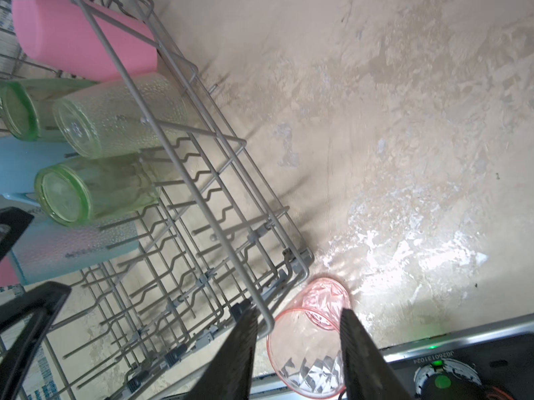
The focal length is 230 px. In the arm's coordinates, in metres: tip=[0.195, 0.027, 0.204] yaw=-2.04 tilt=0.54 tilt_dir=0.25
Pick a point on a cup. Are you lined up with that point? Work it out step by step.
Cup: at (321, 296)
Where the gripper would land: (354, 230)
Offset right in the picture ~ -0.040 m
Offset up in the picture ~ -0.083 m
Picture right, in the arm's axes = (cos(yaw), sin(yaw)) = (cos(-2.04), sin(-2.04)) = (-0.452, -0.892)
Picture up, in the arm's axes = (-sin(yaw), cos(yaw)) = (0.892, -0.452)
Move = offset right * picture right + offset up * picture up = -0.040 * (-0.452, -0.892) + (-0.083) * (0.892, -0.452) = (-0.056, 0.073) m
New position = tip + move = (0.195, 0.027) + (-0.056, 0.073) = (0.139, 0.100) m
Distance to move = sqrt((-0.056)**2 + 0.073**2) = 0.092 m
Lined up (within 0.02 m)? 0.092 >= 0.02, so no
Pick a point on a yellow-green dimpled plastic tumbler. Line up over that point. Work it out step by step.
Yellow-green dimpled plastic tumbler: at (85, 190)
Where the gripper would land: (354, 230)
Offset right in the picture ~ -0.252 m
Offset up in the picture ~ 0.047 m
Picture right, in the arm's axes = (cos(yaw), sin(yaw)) = (cos(-2.04), sin(-2.04)) = (-0.452, -0.892)
Picture up, in the arm's axes = (-sin(yaw), cos(yaw)) = (0.892, -0.452)
Move = offset right * picture right + offset up * picture up = -0.252 * (-0.452, -0.892) + 0.047 * (0.892, -0.452) = (0.156, 0.204) m
New position = tip + move = (0.195, 0.027) + (0.156, 0.204) = (0.351, 0.231) m
Distance to move = sqrt(0.156**2 + 0.204**2) = 0.257 m
Lined up before the move (within 0.02 m)? 0.257 >= 0.02, so no
